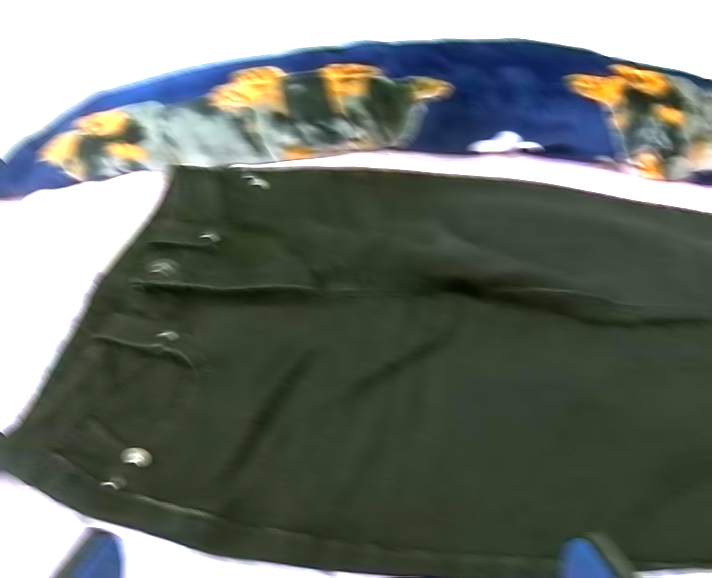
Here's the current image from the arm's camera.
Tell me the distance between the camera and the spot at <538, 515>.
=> 20.8 cm
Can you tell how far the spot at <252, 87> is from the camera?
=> 50.9 cm
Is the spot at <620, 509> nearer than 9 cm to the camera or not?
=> no
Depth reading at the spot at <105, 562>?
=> 8.6 cm
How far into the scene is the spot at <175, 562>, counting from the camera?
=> 19.3 cm
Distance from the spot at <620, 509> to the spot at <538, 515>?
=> 4.4 cm
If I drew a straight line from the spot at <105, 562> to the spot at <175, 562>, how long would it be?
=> 12.7 cm
